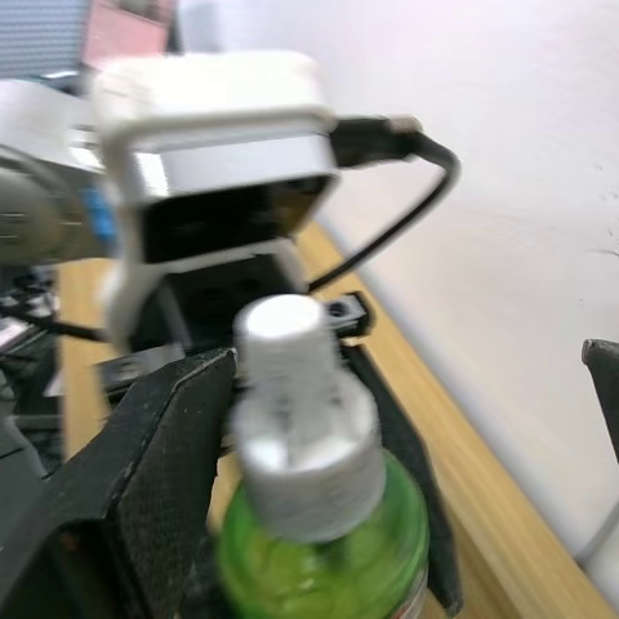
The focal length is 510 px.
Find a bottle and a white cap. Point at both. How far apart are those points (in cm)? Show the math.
Bottle: pixel (325, 528), depth ≈ 9.4 cm
White cap: pixel (306, 419), depth ≈ 9.0 cm
Difference across the image ≈ 2.1 cm
Depth difference = 9.4 − 9.0 = 0.4 cm
Distance = √(difference across the image² + depth difference²) = √(2.1² + 0.4²) = 2.1 cm
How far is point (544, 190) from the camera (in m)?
0.299
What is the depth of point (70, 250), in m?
0.224
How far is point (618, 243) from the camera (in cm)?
25.9
